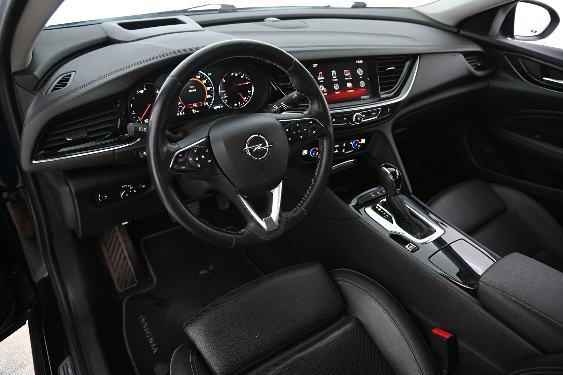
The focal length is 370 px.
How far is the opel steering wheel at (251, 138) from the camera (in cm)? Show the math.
Opposite edges: (239, 38), (239, 247)
Real size ≈ 38.7 cm
Apparent size = 247 - 38 = 209 px
Depth = focal length * real size / apparent size = 370 * 38.7 / 209 = 68.5 cm
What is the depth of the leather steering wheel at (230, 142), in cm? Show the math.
Opposite edges: (239, 39), (239, 247)
Real size ≈ 38.7 cm
Apparent size = 247 - 39 = 208 px
Depth = focal length * real size / apparent size = 370 * 38.7 / 208 = 68.8 cm
